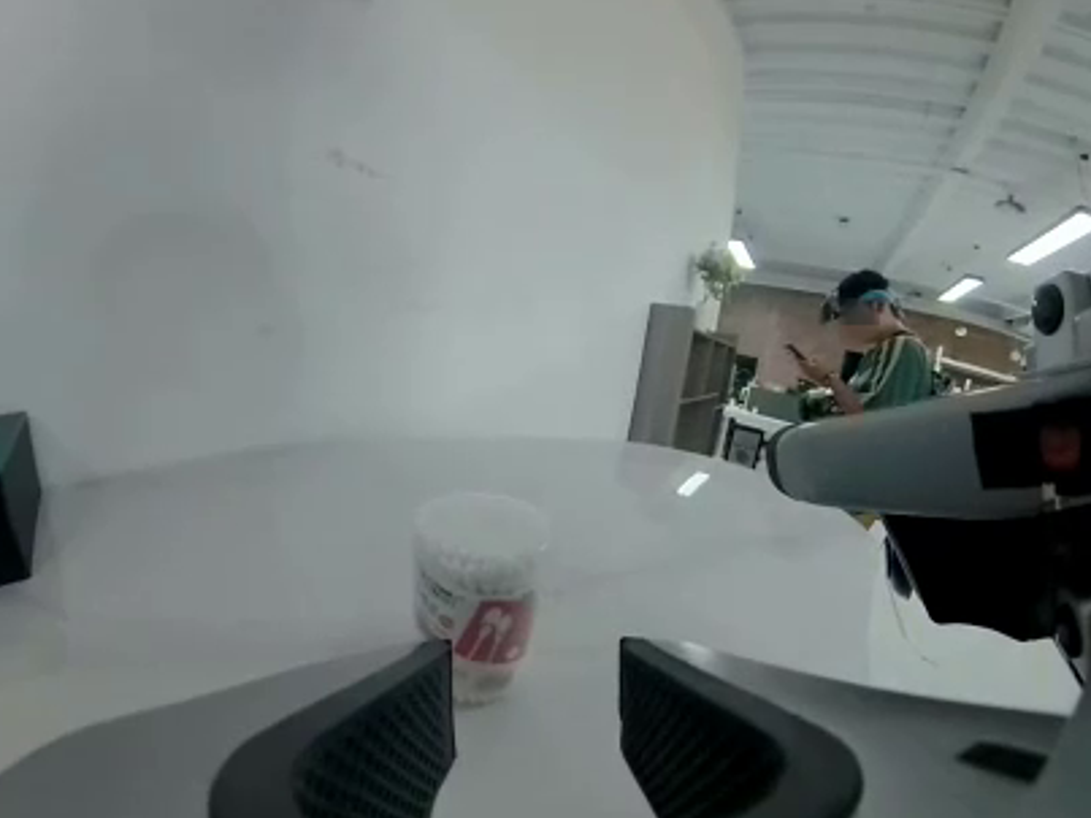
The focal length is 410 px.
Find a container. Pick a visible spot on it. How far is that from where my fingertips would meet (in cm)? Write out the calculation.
Where the fingertips would meet: at (566, 633), depth ≈ 11.0 cm
Container: at (480, 594), depth ≈ 13.7 cm
Forward = object depth − fingertip depth = 13.7 − 11.0 = 2.7 cm
Right of the fingertips ≈ -2.8 cm
Down from the fingertips ≈ -0.1 cm
Distance = √(forward² + right² + down²) = √(2.7² + (-2.8)² + (-0.1)²) = 3.9 cm
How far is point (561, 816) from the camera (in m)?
0.110
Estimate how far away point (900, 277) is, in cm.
325.7
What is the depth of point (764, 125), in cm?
200.4
